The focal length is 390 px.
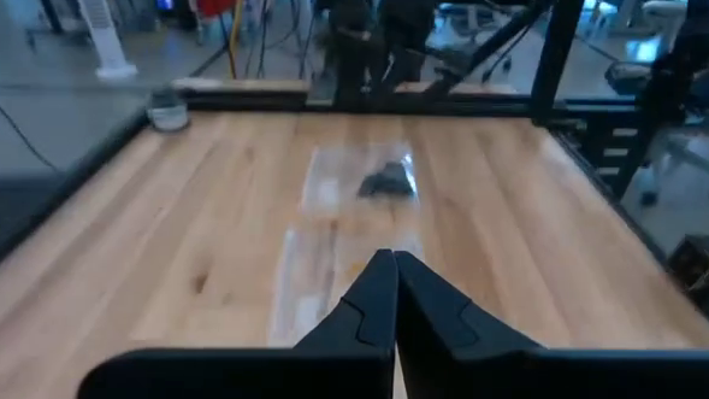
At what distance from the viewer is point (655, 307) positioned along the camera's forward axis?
357 mm

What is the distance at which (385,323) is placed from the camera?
0.214ft

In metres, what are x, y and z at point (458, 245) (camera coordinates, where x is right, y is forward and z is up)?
(0.115, 0.430, -0.051)

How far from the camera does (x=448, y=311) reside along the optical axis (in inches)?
2.75

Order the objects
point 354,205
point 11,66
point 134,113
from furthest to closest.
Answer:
point 11,66
point 134,113
point 354,205

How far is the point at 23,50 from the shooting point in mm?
3762

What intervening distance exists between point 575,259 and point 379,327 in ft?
1.372

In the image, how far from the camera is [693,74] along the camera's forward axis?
2.275 feet

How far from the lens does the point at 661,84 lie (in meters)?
0.726

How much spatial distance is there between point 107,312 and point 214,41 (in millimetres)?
4061

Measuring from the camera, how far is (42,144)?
7.427 feet

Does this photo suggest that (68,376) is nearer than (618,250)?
Yes

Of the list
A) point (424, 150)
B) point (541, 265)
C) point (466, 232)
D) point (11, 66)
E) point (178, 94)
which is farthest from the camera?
point (11, 66)

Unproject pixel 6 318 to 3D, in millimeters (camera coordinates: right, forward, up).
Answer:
(-324, 363, -111)

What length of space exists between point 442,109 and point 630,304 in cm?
45.3

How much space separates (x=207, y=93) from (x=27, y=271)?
1.484 feet

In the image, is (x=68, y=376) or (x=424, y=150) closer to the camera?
(x=68, y=376)

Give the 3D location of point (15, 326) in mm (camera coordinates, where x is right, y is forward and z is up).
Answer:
(-310, 356, -115)

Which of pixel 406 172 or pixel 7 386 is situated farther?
pixel 406 172

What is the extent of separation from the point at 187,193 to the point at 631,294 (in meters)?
0.524

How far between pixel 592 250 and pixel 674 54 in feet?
1.771

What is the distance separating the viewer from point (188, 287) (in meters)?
0.390

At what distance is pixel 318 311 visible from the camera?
363 mm
